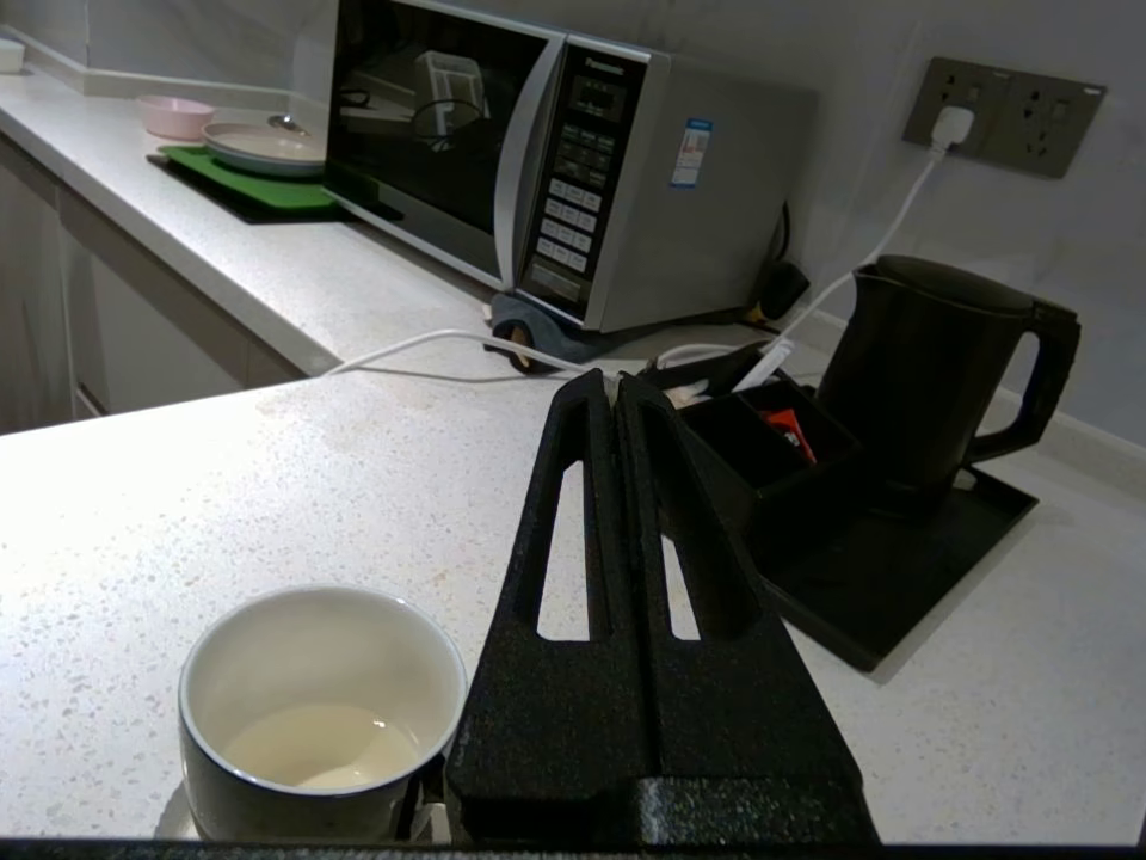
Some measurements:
<question>To place the kettle at (x=937, y=330) at the microwave at (x=571, y=159), which direction across the image would it travel, left or right?</question>
<answer>left</answer>
<question>In the image, should the kettle at (x=937, y=330) move up or down to reach the microwave at (x=571, y=159)?</question>
<answer>up</answer>
<question>Does the kettle at (x=937, y=330) come in narrower than 9 cm? (yes/no)</question>
<answer>no</answer>
